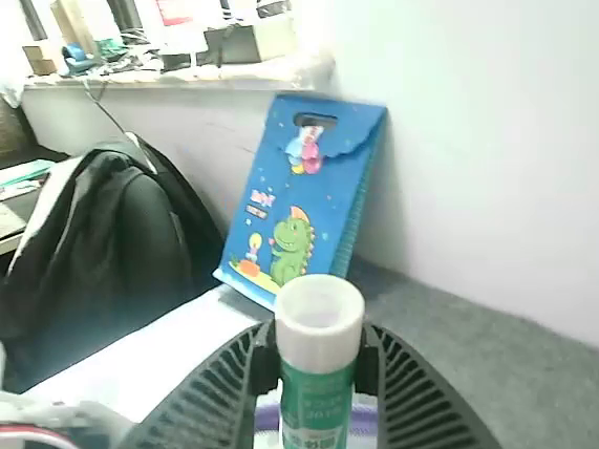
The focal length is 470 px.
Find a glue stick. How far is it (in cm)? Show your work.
Pixel: (319, 396)
Endpoints: (282, 384), (354, 384)
Apparent size = 354 − 282 = 72 px
Real size ≈ 1.8 cm
Distance from the camera = focal length × real size ÷ apparent size = 470 × 1.8 ÷ 72 = 11.8 cm
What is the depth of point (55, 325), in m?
0.83
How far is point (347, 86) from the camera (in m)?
0.57
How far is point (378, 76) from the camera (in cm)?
52.9
